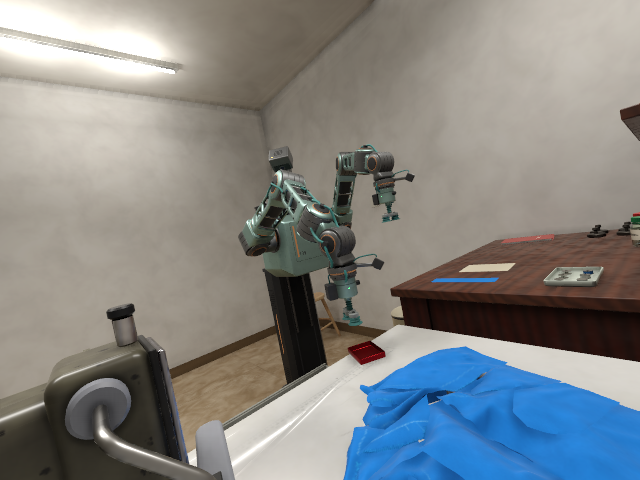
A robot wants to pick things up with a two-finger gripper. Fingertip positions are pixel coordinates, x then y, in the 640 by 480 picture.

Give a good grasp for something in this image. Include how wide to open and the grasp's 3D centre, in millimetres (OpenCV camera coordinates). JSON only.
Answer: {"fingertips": [[404, 398], [421, 412]], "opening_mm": 39, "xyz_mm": [131, 234, 405]}

